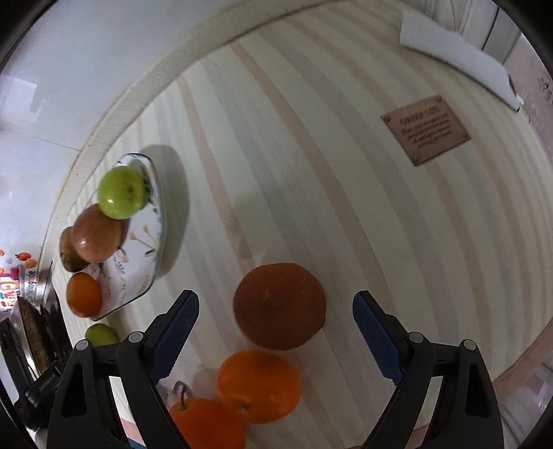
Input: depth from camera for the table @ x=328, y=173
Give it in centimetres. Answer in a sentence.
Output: The range from the camera to the table @ x=328, y=173 is 14.7 centimetres.
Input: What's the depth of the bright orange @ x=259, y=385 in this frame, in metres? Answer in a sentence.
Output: The bright orange @ x=259, y=385 lies at roughly 0.113 metres from the camera.
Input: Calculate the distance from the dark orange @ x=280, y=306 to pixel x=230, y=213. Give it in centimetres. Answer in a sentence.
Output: The distance from the dark orange @ x=280, y=306 to pixel x=230, y=213 is 9.2 centimetres.
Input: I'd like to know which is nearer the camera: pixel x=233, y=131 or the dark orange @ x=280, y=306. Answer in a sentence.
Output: Measured from the camera, the closer of pixel x=233, y=131 and the dark orange @ x=280, y=306 is the dark orange @ x=280, y=306.
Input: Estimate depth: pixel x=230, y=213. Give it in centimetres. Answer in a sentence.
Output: The estimated depth of pixel x=230, y=213 from the camera is 17.0 centimetres.
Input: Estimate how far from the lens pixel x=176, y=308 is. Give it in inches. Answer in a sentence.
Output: Pixel x=176, y=308 appears at a camera distance of 3.5 inches.
